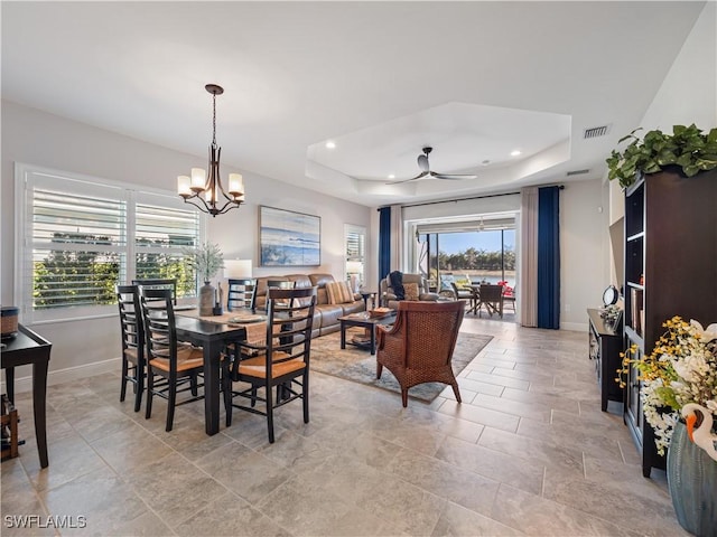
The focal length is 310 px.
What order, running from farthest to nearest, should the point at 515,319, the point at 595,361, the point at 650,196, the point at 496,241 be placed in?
the point at 496,241 > the point at 515,319 > the point at 595,361 > the point at 650,196

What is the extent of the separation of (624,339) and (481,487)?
1.74 metres

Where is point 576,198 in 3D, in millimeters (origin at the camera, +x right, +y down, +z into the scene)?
(4085, -1313, 5887)

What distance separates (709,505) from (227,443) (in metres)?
2.63

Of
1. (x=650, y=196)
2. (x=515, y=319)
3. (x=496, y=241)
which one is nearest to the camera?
(x=650, y=196)

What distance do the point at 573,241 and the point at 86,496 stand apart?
719cm

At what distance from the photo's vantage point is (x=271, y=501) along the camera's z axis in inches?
66.1

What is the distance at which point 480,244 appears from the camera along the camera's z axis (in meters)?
9.41

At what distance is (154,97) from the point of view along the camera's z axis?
2980 millimetres

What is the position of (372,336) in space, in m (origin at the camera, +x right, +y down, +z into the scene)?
(0.19, 0.94, 4.37)

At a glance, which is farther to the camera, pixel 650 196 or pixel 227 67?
pixel 227 67

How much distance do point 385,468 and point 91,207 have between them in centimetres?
407

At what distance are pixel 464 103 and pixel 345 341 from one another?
3471 mm

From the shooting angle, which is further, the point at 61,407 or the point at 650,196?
the point at 61,407

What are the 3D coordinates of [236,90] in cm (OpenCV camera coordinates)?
(-111, -163, 287)

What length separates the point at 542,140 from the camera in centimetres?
453

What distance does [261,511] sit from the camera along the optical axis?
161 cm

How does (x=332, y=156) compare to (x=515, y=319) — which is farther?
(x=515, y=319)

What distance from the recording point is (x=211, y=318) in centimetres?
283

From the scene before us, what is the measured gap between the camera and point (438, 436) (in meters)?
2.29

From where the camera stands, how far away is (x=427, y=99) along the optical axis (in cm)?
297

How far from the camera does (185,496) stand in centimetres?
171

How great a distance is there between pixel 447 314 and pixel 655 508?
5.21 feet
